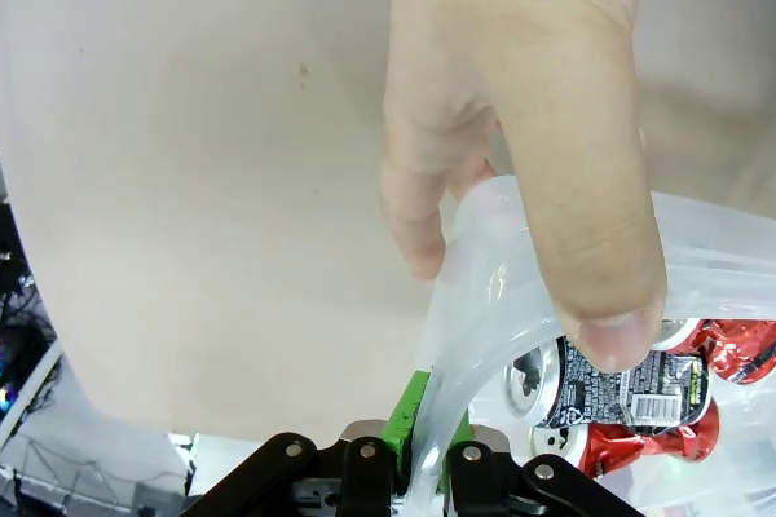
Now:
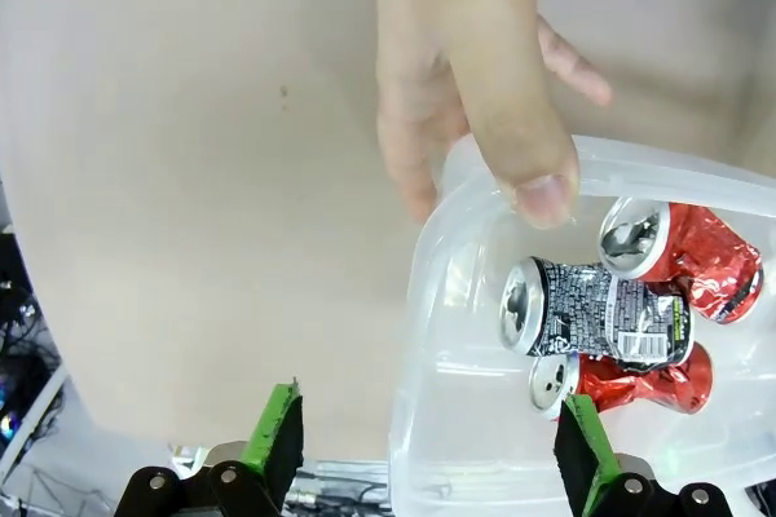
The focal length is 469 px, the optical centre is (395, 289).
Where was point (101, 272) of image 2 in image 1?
[100, 255]
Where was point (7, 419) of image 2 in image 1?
[3, 391]
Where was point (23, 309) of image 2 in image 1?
[23, 280]
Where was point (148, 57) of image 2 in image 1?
[155, 30]
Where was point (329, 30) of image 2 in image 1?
[352, 7]
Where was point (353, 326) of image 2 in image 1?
[363, 319]
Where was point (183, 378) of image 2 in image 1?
[183, 366]
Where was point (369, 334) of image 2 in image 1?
[379, 328]
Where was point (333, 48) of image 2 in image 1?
[355, 27]
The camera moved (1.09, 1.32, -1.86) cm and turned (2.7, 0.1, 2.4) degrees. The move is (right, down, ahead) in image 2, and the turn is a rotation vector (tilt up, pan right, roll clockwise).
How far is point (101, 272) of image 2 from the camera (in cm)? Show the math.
In image 1: (100, 255)
Lens distortion: too large to triangulate
Depth: about 36.2 cm
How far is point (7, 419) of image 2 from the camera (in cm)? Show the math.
In image 1: (3, 391)
Lens distortion: too large to triangulate
Depth: about 146.9 cm
